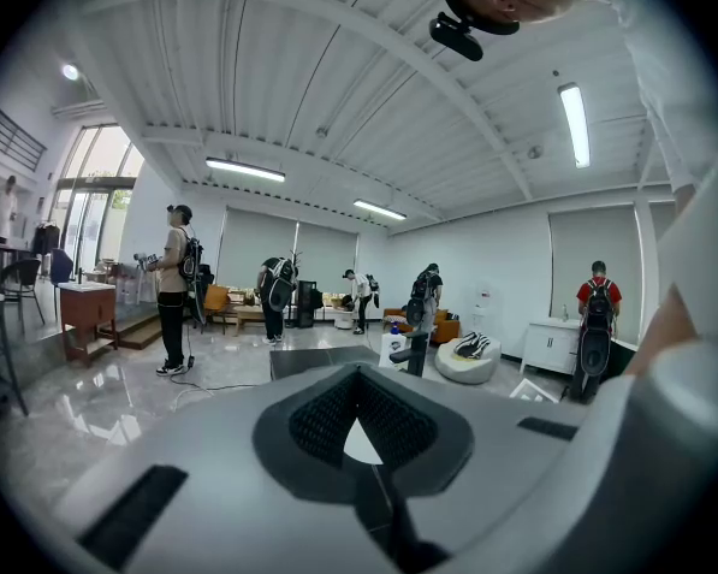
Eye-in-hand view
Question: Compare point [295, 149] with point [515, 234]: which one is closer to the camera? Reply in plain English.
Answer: point [295, 149]

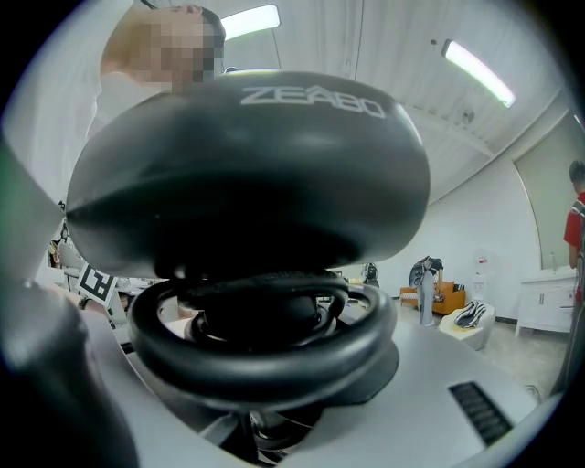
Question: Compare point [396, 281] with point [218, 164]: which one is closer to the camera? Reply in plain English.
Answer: point [218, 164]

